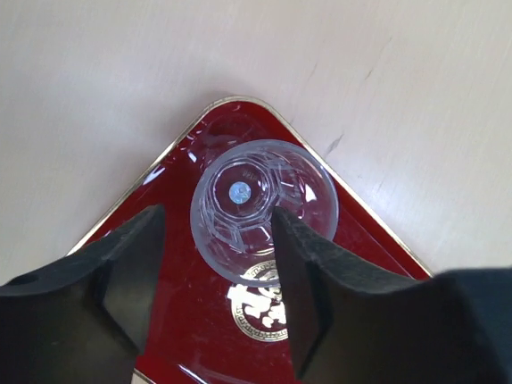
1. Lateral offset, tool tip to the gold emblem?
right by 0.9in
